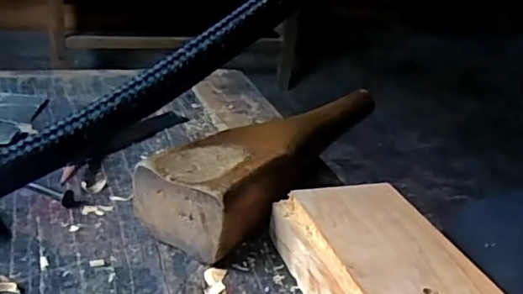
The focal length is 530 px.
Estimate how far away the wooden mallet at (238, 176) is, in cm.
39.6
